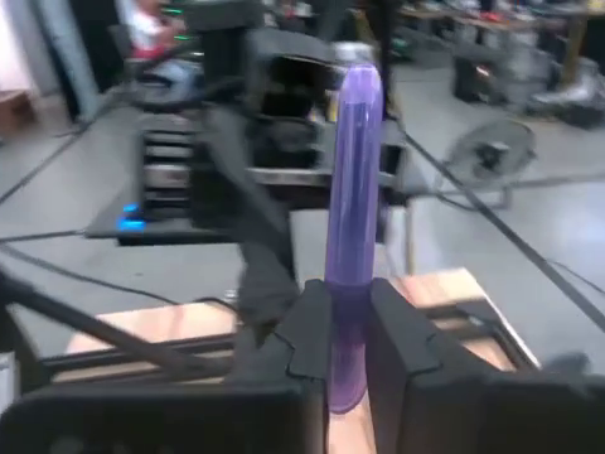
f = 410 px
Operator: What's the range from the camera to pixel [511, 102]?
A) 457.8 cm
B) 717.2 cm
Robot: A
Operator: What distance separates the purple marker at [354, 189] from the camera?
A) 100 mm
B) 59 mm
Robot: A
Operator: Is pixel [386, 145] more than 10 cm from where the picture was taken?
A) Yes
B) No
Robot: A
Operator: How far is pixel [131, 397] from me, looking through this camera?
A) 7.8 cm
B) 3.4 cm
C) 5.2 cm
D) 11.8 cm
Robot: B
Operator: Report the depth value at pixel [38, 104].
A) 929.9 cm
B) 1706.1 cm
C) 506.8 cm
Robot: C
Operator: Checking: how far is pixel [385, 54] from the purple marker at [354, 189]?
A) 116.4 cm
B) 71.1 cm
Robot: A
